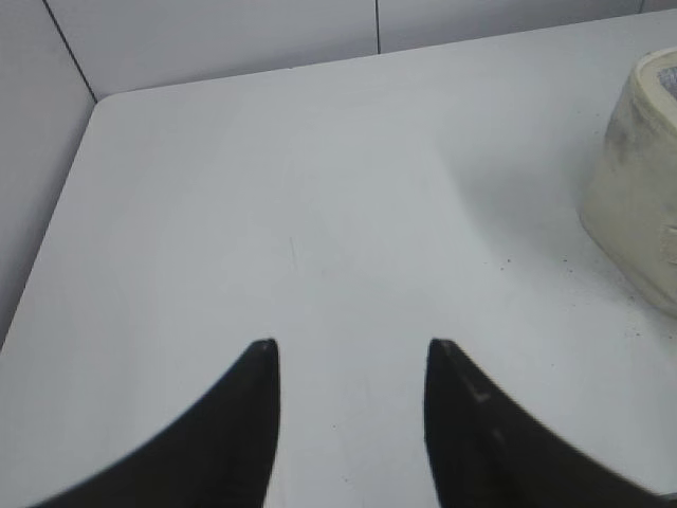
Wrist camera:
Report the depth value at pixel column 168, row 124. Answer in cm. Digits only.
59.7
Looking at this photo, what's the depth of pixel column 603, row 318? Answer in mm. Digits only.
381
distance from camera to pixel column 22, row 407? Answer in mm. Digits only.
378
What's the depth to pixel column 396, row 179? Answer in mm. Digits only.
498
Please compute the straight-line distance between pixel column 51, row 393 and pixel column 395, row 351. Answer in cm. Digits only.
25.2
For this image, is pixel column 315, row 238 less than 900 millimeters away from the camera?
Yes
